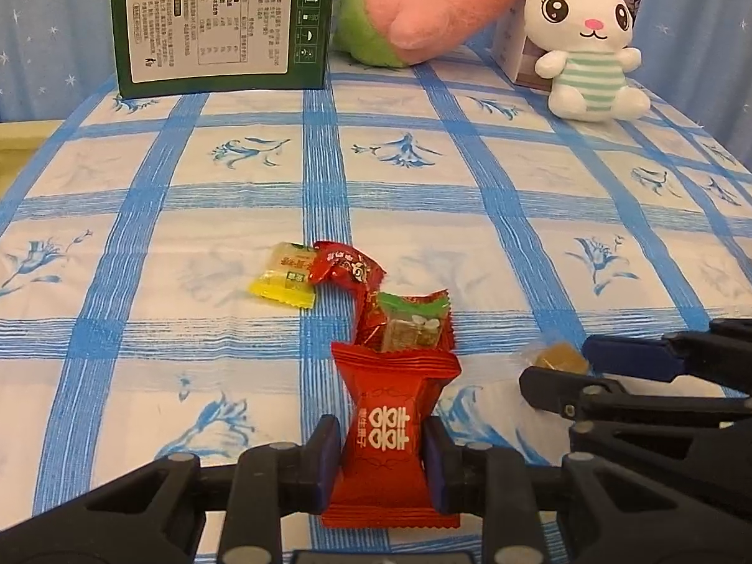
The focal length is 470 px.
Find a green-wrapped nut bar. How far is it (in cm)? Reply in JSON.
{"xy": [415, 323], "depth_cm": 18.8}
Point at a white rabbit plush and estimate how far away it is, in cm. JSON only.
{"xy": [588, 45], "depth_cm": 37.5}
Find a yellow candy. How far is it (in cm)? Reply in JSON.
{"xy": [285, 281], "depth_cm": 22.2}
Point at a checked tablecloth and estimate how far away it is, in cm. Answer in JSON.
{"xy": [520, 212], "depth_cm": 30.0}
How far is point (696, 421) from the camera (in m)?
0.118
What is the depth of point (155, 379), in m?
0.185
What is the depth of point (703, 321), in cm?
25.5
